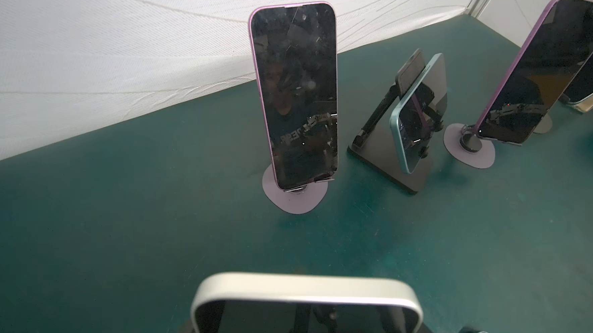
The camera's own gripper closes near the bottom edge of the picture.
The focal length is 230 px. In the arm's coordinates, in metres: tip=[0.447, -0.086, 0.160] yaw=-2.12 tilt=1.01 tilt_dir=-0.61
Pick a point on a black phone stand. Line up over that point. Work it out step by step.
Black phone stand: pixel (371, 147)
Going straight down, the gripper lands at: (300, 319)
Offset right in the picture ≈ 0.121 m
Offset up in the picture ≈ 0.217 m
Picture right, in the arm's axes = (cos(yaw), sin(yaw)) = (cos(-2.12), sin(-2.12)) = (-0.522, -0.853)
Picture up, in the arm's axes = (-sin(yaw), cos(yaw)) = (0.853, -0.522)
Move = offset right · picture right + offset up · picture up = 0.121 · (-0.522, -0.853) + 0.217 · (0.853, -0.522) = (0.122, -0.216) m
New position = tip + move = (0.447, -0.086) + (0.122, -0.216) = (0.569, -0.302) m
Length of the move = √(0.122² + (-0.216)²) = 0.248 m
Lined up to begin with (within 0.02 m)? 0.248 ≥ 0.02, so no
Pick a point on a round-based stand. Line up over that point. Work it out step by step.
Round-based stand: pixel (300, 201)
Going straight down, the gripper lands at: (300, 319)
Offset right in the picture ≈ 0.014 m
Offset up in the picture ≈ 0.132 m
Picture right, in the arm's axes = (cos(yaw), sin(yaw)) = (cos(-2.12), sin(-2.12)) = (-0.522, -0.853)
Picture up, in the arm's axes = (-sin(yaw), cos(yaw)) = (0.853, -0.522)
Move = offset right · picture right + offset up · picture up = 0.014 · (-0.522, -0.853) + 0.132 · (0.853, -0.522) = (0.105, -0.081) m
New position = tip + move = (0.447, -0.086) + (0.105, -0.081) = (0.552, -0.167) m
Length of the move = √(0.105² + (-0.081)²) = 0.133 m
Lined up to begin with (within 0.02 m)? 0.133 ≥ 0.02, so no
